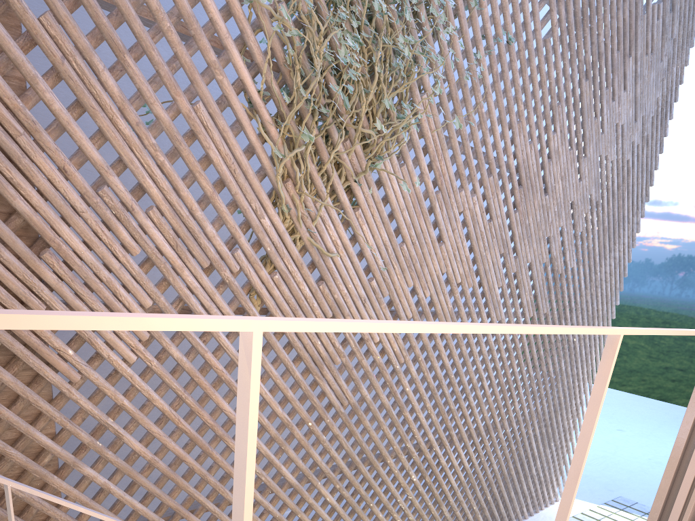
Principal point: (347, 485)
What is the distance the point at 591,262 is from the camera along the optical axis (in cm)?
403

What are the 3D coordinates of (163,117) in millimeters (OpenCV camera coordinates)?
(-512, -1027, 1559)

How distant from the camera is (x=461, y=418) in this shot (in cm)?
352

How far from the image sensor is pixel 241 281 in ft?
11.5

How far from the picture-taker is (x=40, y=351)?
1.53 m

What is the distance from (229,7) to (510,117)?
1.68 metres

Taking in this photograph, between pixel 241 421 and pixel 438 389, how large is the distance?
2906 mm

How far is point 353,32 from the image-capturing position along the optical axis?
1.91 metres

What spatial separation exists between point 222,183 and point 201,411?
75cm

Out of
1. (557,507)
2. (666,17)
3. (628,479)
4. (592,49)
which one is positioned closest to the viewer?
(592,49)

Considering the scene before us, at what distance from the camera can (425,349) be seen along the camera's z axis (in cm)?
291

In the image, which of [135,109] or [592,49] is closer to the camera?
[135,109]

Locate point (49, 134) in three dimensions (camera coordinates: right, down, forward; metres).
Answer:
(-0.76, -0.90, 1.43)

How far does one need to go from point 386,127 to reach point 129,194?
1.21 metres

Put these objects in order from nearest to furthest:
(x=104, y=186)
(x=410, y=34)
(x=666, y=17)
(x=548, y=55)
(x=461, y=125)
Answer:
(x=104, y=186) → (x=410, y=34) → (x=461, y=125) → (x=548, y=55) → (x=666, y=17)

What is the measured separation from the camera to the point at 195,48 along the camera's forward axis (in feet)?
5.30

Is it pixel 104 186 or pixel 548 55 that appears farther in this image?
pixel 548 55

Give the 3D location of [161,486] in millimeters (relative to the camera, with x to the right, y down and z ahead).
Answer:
(-679, 7, 2042)

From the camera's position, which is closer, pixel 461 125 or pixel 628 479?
pixel 461 125

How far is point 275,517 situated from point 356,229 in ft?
4.07

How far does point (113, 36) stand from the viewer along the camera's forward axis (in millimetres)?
1404

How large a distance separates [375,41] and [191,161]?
2.84ft

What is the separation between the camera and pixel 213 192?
174cm
